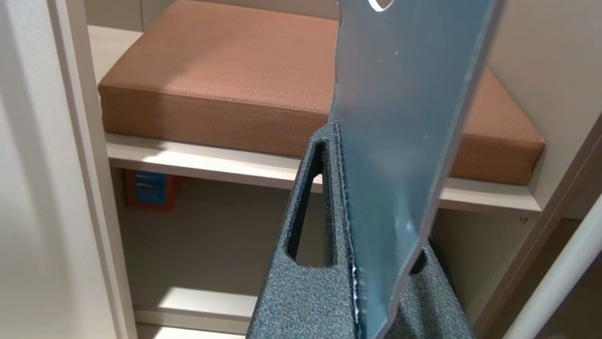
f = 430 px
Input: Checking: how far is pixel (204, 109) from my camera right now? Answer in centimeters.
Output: 62.7 cm
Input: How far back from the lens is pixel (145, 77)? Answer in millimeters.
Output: 630 mm
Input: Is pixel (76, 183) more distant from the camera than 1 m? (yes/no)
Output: No
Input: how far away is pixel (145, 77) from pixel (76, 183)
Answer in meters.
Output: 0.191 m
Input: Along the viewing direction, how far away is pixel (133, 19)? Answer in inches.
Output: 38.8 in
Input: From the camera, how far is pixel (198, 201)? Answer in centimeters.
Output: 106.0 cm
